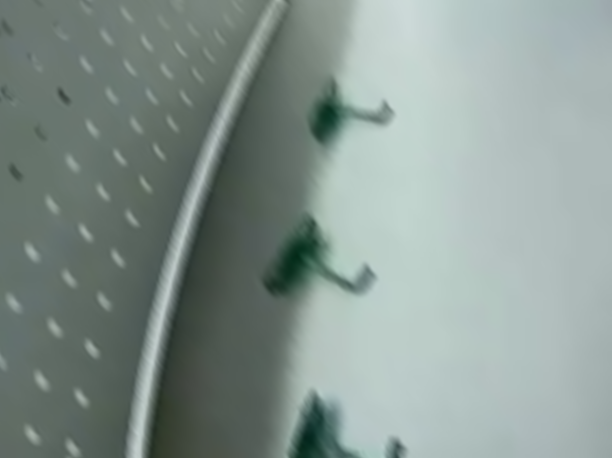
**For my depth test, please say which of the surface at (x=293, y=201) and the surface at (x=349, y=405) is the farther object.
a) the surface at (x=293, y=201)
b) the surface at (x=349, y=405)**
a) the surface at (x=293, y=201)

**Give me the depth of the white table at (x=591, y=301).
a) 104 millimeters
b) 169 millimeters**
b) 169 millimeters

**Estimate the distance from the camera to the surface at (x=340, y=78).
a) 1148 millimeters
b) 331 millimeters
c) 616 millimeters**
b) 331 millimeters

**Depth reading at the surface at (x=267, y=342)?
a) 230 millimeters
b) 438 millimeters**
a) 230 millimeters

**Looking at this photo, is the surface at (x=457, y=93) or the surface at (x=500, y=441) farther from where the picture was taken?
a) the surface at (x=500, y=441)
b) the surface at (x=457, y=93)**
b) the surface at (x=457, y=93)

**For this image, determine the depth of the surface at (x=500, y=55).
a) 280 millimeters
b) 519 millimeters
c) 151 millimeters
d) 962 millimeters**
a) 280 millimeters

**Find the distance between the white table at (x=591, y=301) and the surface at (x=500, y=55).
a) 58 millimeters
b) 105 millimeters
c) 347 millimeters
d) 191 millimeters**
d) 191 millimeters

